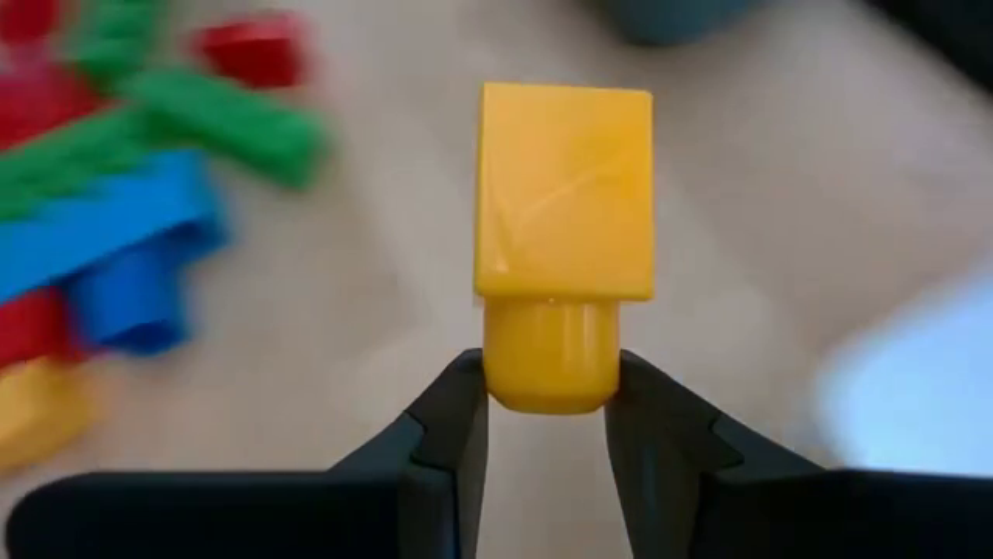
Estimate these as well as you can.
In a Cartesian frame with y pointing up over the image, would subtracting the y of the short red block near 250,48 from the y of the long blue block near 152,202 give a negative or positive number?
Negative

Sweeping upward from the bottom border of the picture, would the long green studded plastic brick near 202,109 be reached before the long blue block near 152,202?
No

